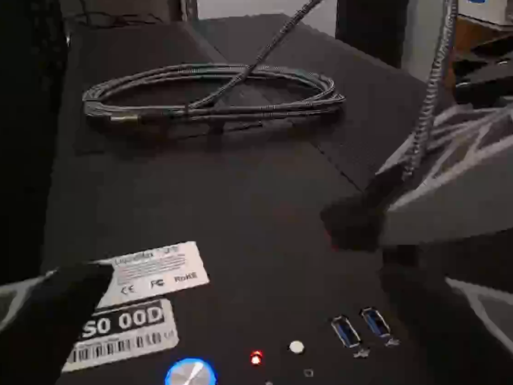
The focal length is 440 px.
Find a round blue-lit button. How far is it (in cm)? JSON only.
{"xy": [191, 379], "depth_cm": 15.1}
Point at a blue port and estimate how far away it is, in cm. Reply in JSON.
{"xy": [375, 319], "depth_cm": 17.3}
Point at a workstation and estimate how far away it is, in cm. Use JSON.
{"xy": [175, 300], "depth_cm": 18.4}
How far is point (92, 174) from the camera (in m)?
0.28
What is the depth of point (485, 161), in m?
0.12
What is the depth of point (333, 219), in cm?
13.5
